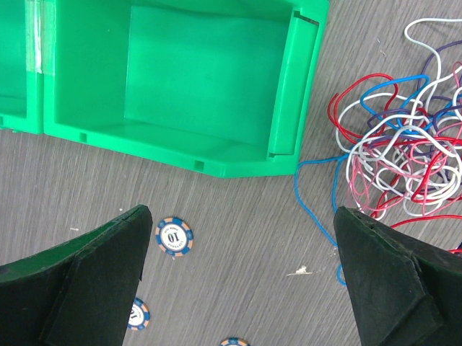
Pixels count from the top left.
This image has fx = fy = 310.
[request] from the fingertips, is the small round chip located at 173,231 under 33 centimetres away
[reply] Yes.
